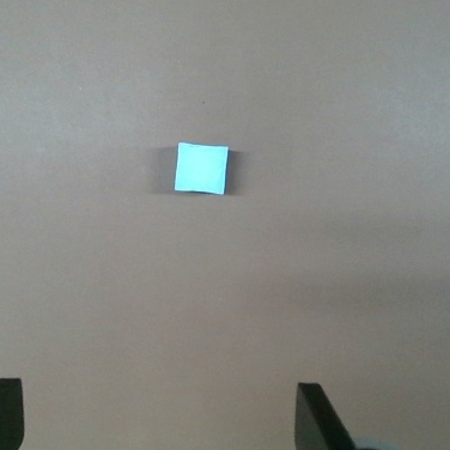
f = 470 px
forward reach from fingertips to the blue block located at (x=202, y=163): 16.4 in
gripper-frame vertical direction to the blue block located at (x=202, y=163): Up
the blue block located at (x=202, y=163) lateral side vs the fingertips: Right
